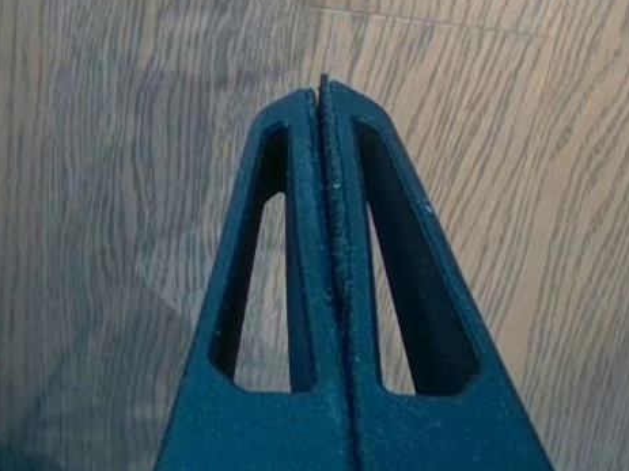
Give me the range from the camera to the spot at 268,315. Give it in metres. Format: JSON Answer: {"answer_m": 0.486}
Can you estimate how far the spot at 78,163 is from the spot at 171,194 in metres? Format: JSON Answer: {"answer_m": 0.051}
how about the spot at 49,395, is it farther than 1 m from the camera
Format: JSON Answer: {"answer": false}
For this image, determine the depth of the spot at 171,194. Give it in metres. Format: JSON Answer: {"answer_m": 0.455}
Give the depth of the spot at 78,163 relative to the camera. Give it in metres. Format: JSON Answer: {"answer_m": 0.447}
